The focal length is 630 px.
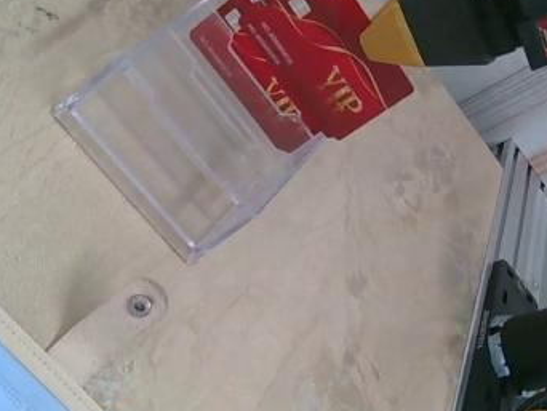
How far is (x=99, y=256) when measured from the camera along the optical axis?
0.31 meters

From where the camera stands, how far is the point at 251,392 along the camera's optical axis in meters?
0.34

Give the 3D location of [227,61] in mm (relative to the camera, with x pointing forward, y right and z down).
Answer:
(368, -26, -84)

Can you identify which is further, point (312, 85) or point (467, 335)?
point (467, 335)

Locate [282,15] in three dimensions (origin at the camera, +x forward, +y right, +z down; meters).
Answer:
(0.347, 0.005, -0.105)

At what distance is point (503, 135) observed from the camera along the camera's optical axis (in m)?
0.74

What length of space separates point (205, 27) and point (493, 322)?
345 mm

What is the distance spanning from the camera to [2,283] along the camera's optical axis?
0.890 feet

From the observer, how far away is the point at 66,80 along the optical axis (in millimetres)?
334

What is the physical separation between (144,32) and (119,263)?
15.2 centimetres

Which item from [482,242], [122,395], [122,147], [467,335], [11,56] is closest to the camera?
[122,395]

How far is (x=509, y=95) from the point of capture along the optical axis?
2.311 ft

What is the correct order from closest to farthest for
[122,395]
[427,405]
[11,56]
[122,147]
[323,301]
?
1. [122,395]
2. [11,56]
3. [122,147]
4. [323,301]
5. [427,405]

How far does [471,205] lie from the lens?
1.976 feet

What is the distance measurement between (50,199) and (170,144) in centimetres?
8.4

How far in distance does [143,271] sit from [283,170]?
0.455ft

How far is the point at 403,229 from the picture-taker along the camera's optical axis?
50.1cm

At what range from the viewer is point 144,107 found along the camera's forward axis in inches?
14.26

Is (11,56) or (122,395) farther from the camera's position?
(11,56)

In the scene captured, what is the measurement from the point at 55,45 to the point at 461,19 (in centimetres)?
20.9

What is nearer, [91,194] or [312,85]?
[91,194]

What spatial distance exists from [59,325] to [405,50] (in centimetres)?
20.9

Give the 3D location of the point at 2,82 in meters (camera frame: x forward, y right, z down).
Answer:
(0.308, -0.129, -0.059)
